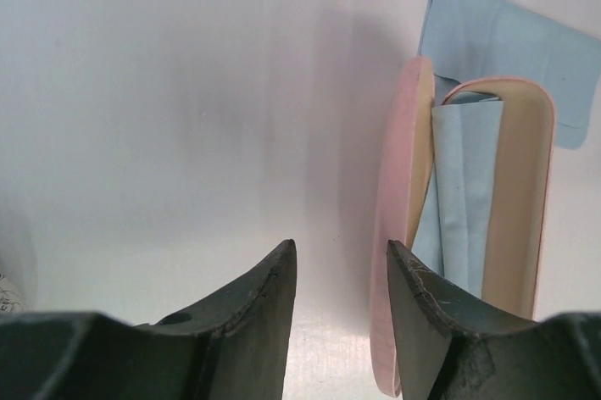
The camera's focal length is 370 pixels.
Input: How far are you from the light-blue cloth at [486, 38]? Measure from the fingertips. I need it in centimeters. Answer in a sentence.
Output: That's about 16.1 cm.
